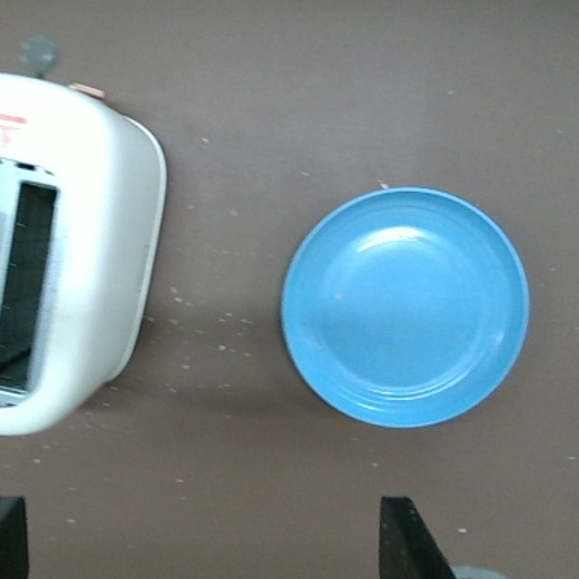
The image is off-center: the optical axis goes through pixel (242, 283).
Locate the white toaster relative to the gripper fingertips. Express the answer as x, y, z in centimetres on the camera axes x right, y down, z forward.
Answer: -9.1, -12.7, 18.4
